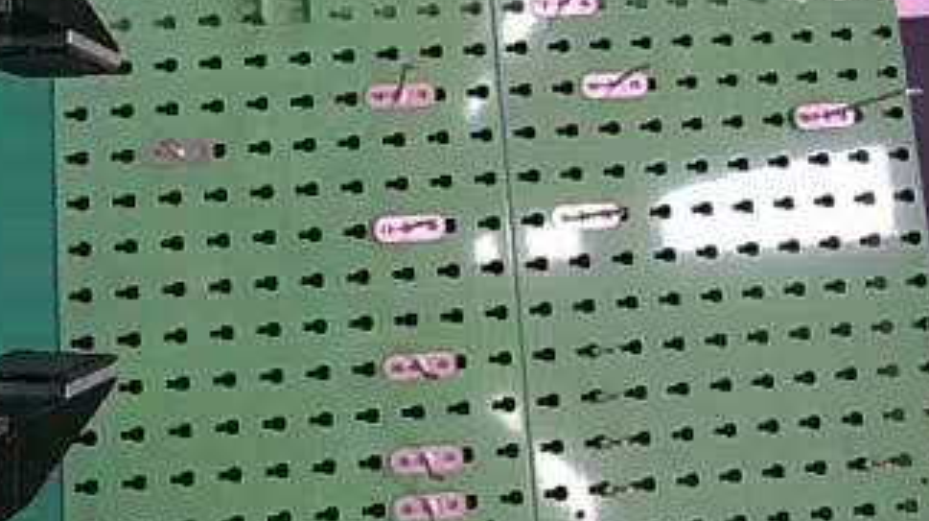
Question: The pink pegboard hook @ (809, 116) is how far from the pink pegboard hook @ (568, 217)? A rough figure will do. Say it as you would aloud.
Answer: fourteen inches

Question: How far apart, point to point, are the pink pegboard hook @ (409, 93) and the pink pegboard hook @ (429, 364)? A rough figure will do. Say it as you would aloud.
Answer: thirteen inches

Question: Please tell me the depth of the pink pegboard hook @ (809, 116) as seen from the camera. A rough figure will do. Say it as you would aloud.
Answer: thirty-one inches

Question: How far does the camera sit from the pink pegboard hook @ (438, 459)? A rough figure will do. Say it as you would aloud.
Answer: twenty-nine inches

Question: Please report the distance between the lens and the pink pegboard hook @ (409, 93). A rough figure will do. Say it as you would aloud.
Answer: thirty-one inches

